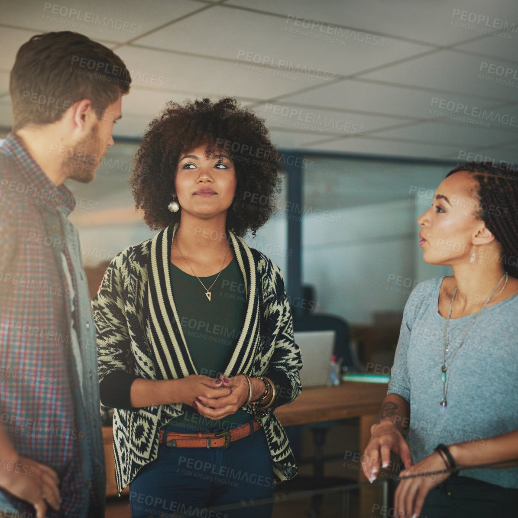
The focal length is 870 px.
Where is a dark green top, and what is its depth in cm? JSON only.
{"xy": [209, 331], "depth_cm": 200.6}
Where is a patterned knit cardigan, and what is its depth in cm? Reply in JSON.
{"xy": [167, 352], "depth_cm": 198.3}
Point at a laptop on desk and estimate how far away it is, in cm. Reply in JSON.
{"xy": [315, 356], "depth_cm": 339.3}
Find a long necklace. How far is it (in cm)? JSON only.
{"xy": [447, 343], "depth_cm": 197.6}
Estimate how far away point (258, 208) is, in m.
2.21
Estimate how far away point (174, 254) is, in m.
2.06
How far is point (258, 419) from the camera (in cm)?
204.8
